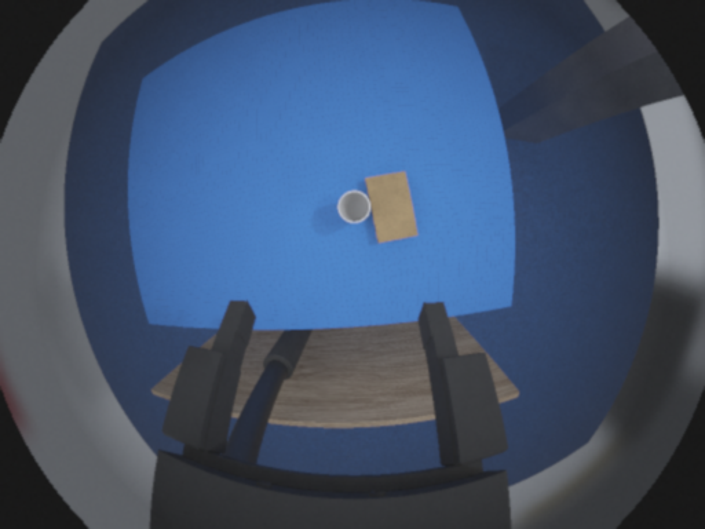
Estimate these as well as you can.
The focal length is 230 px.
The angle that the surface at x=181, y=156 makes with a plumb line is 90°.
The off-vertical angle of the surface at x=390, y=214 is 90°.
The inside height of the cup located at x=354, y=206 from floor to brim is 3.3 inches.
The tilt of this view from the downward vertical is 11°.
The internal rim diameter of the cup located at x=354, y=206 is 2.2 inches.
